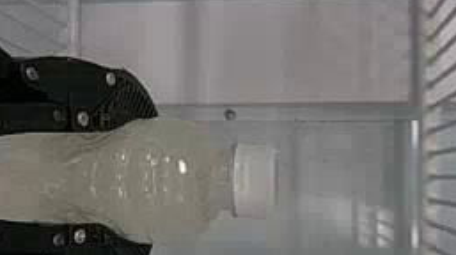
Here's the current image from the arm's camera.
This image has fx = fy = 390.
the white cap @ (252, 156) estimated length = 2.8 centimeters
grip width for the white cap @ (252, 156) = 1.6 centimeters
